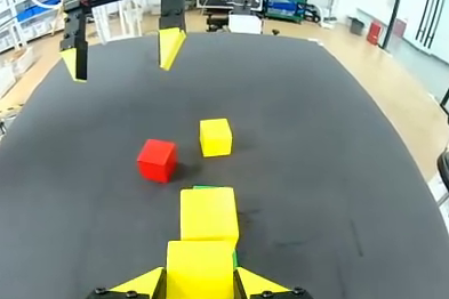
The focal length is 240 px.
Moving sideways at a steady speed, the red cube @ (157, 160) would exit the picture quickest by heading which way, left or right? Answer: left
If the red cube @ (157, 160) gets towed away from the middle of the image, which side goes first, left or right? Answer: left
